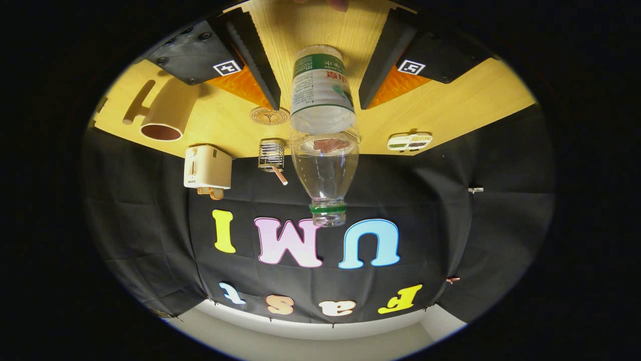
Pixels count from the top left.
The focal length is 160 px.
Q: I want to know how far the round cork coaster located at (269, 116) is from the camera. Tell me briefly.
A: The camera is 0.341 meters from the round cork coaster located at (269, 116).
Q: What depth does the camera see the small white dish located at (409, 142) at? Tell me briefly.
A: It's about 0.470 meters away.
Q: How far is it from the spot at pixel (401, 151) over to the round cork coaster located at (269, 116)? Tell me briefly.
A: It's about 0.594 meters.
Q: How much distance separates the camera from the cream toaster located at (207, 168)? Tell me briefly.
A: It's 0.476 meters away.
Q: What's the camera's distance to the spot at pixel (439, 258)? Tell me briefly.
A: 0.621 meters.
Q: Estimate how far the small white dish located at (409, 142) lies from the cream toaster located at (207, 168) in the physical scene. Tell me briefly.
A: That's roughly 0.690 meters.
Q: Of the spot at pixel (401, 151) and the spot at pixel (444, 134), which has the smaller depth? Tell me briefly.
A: The spot at pixel (444, 134) is closest.
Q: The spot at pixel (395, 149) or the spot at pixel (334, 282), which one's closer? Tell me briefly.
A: The spot at pixel (395, 149) sits closer.
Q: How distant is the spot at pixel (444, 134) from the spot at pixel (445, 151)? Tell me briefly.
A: 0.390 meters or so.
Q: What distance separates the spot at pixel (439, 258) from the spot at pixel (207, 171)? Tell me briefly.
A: roughly 1.256 meters
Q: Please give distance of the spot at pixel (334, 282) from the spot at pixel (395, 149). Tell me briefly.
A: approx 0.810 meters
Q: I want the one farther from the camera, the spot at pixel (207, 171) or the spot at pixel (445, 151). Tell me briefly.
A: That would be the spot at pixel (445, 151).
